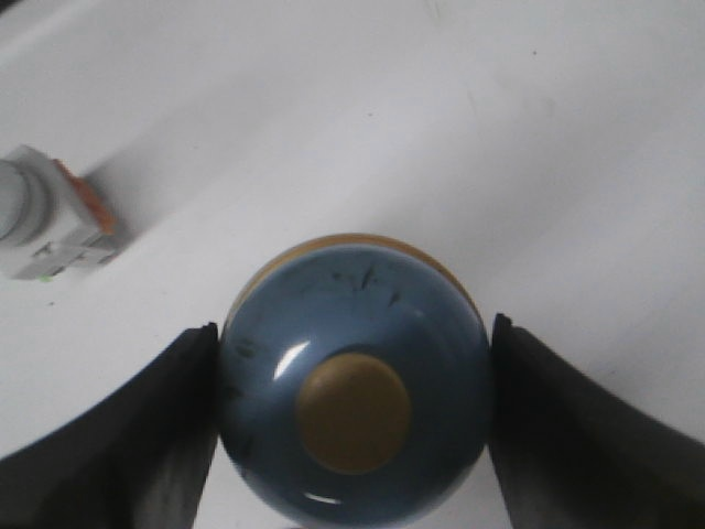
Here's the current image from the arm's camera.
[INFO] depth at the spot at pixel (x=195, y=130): 236 mm
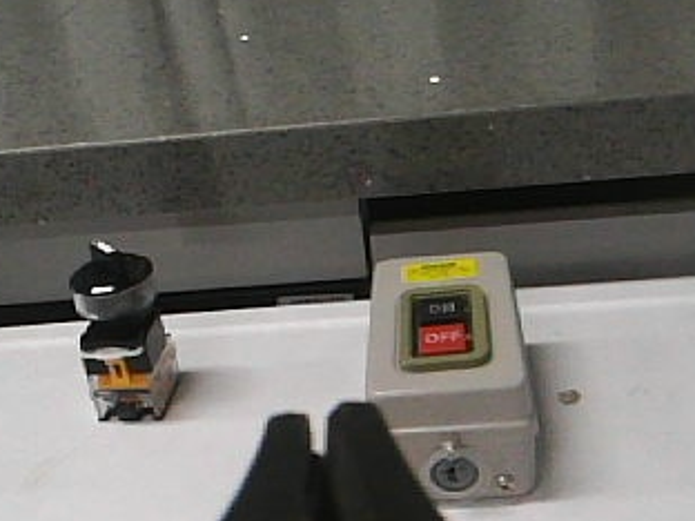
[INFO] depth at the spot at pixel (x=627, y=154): 490 mm
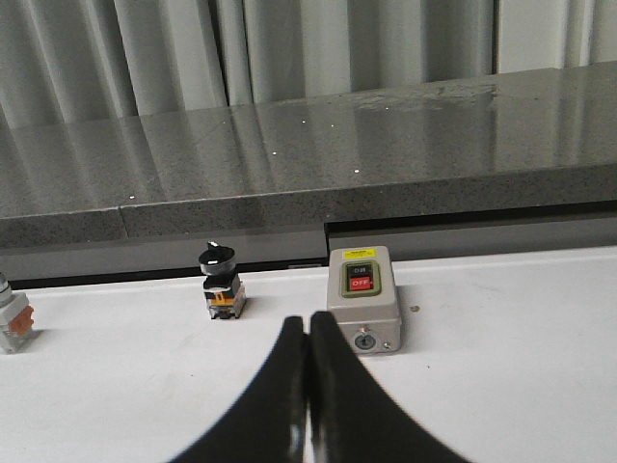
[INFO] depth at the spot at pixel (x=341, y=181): 509 mm
